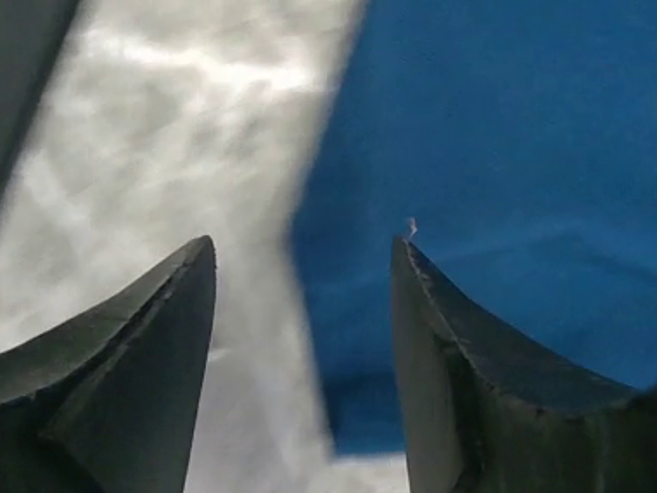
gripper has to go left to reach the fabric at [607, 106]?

no

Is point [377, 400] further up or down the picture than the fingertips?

down

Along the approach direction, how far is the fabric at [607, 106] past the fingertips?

2.3 inches

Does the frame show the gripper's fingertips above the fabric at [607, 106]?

no

